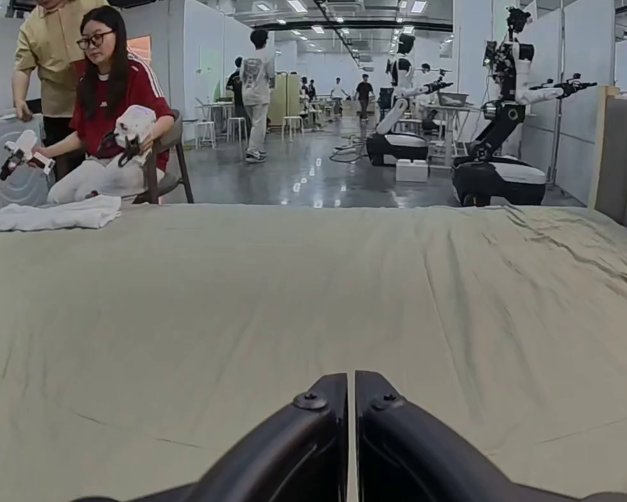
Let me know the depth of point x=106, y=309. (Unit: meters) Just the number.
0.53
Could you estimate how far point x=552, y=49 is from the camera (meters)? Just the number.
2.61
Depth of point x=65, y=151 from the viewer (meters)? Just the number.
1.41
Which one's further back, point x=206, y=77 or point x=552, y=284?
point x=206, y=77
